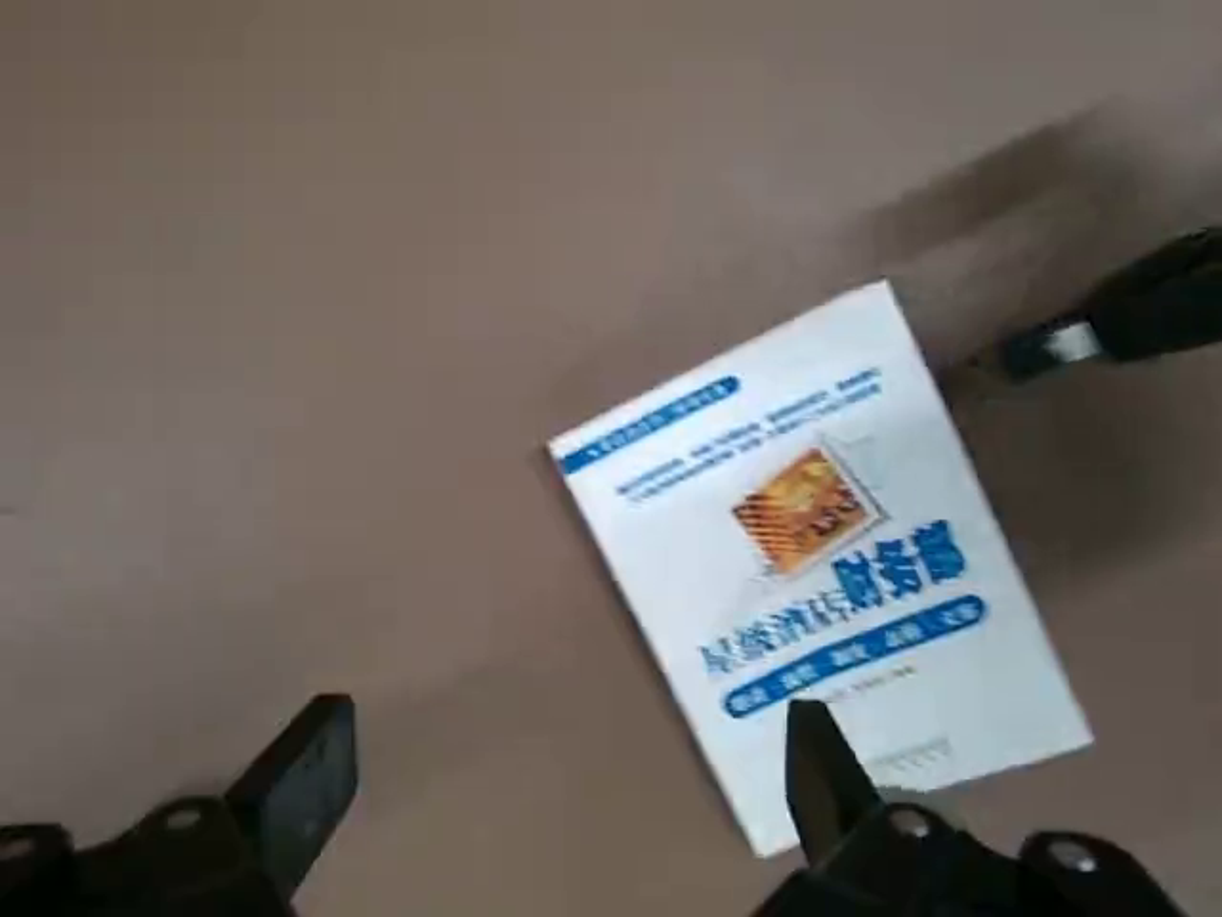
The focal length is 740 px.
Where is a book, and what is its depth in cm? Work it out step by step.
Position in the image: (787, 511)
Opposite edges: (716, 359), (913, 790)
Size in the image = sqrt((913 - 716)^2 + (790 - 359)^2) = 474 px
True size: about 22.2 cm
Distance = focal length * true size / size in the image = 740 * 22.2 / 474 = 34.7 cm
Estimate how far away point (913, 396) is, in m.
0.349
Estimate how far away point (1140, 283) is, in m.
0.281
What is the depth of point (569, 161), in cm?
35.3
